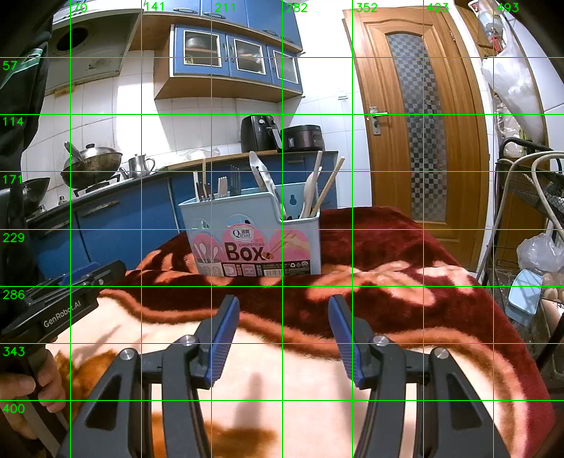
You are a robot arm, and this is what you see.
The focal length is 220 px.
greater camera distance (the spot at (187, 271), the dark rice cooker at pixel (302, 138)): dark rice cooker at pixel (302, 138)
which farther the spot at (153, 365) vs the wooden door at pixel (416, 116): wooden door at pixel (416, 116)
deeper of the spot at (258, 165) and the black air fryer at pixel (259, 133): black air fryer at pixel (259, 133)
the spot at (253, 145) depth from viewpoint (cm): 124.8
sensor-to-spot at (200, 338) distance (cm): 7.9
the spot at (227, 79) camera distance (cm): 96.7
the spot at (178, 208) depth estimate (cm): 76.4
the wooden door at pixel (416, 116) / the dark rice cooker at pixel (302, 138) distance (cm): 79.2
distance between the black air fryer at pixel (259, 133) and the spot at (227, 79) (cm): 41.8
